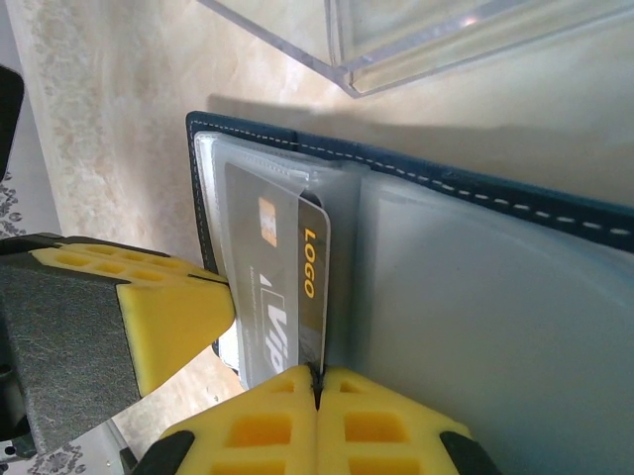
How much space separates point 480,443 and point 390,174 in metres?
0.06

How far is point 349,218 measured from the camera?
3.22 inches

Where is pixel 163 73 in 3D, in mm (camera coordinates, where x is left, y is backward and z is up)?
(65, -164, 71)

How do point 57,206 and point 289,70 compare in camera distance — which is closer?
point 289,70

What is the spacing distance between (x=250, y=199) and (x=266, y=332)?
3.9 centimetres

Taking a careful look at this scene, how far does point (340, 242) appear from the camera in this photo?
0.08 metres

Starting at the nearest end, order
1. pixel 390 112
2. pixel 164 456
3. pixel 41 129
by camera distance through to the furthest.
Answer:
1. pixel 164 456
2. pixel 390 112
3. pixel 41 129

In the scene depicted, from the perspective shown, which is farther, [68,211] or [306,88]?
[68,211]

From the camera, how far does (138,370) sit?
0.11 meters

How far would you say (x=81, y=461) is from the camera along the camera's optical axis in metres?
0.62

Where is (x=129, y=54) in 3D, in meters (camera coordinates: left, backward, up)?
(0.092, -0.189, 0.092)

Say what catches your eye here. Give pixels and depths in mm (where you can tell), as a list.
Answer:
- clear box (417, 40)
- grey card (277, 288): 101 mm

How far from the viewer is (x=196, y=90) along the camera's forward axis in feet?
0.47

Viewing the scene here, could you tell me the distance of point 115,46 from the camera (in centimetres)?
20.3

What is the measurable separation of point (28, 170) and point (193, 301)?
1.937ft

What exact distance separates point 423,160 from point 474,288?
0.03m

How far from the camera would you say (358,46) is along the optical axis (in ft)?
0.27

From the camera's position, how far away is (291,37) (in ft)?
0.33
